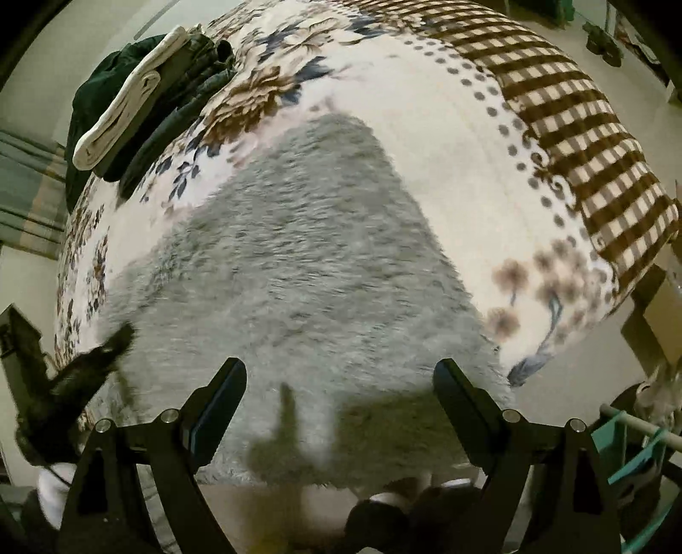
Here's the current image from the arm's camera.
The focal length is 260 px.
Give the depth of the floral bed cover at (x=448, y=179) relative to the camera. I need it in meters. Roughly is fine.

Close to 0.20 m.

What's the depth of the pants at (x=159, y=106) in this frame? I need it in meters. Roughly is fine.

The depth is 0.33 m.

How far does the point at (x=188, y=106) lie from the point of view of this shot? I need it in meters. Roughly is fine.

Somewhere near 0.35 m.

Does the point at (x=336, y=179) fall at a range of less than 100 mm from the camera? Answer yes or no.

no

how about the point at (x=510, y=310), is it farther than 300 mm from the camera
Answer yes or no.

no

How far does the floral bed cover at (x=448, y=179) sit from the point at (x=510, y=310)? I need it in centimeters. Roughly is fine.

Straight line: 12 cm.

